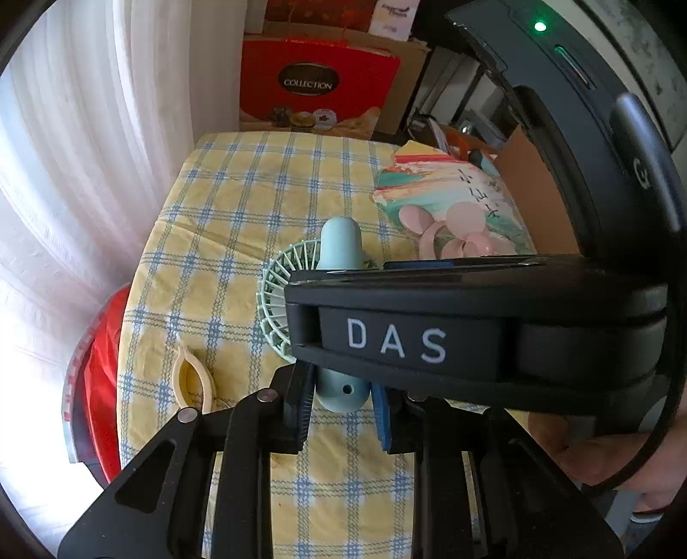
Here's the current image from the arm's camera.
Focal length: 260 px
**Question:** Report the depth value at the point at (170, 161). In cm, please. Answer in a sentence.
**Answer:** The camera sees the point at (170, 161) at a depth of 21.1 centimeters.

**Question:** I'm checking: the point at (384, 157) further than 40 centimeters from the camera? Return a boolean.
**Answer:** False

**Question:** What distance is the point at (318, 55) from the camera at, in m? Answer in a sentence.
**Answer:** The point at (318, 55) has a depth from the camera of 0.354 meters.

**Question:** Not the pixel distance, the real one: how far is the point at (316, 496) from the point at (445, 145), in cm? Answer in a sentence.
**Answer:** A straight line from the point at (316, 496) to the point at (445, 145) would be 70.8 centimeters long.

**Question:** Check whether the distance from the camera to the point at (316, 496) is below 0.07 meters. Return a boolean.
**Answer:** False

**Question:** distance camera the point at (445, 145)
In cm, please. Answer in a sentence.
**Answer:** The camera sees the point at (445, 145) at a depth of 57.9 centimeters.

